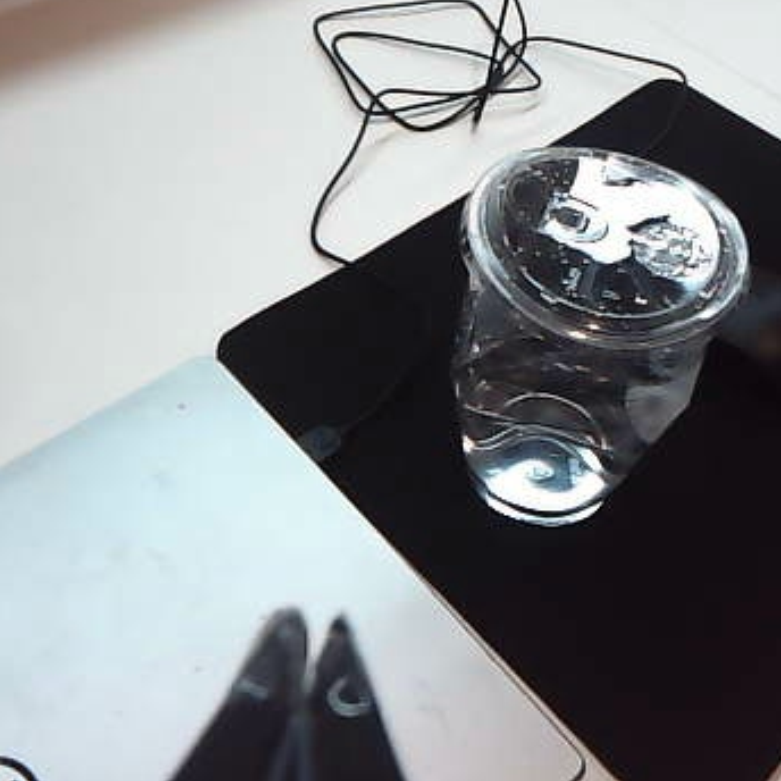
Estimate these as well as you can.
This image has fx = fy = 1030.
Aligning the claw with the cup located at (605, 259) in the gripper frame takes 7.1 cm to the right and 9.3 cm down.
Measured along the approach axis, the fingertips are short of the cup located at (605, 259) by 23.5 cm.
